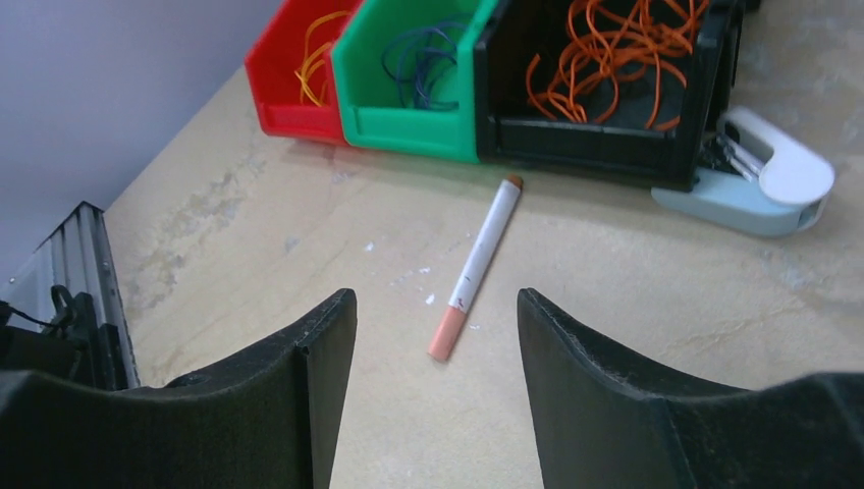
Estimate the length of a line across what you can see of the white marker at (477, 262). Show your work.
Real size ~ 12.4 cm
Edges: (435, 359), (516, 175)
Size in the image = sqrt((516 - 435)**2 + (359 - 175)**2) = 201 px
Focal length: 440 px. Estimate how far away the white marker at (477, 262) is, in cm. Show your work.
Distance from the camera = focal length * real size / size in the image = 440 * 12.4 / 201 = 27.1 cm
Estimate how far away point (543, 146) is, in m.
0.25
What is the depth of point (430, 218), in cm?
31.0
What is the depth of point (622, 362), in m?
0.08
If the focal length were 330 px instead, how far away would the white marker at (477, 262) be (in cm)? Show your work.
Distance from the camera = focal length * real size / size in the image = 330 * 12.4 / 201 = 20.4 cm
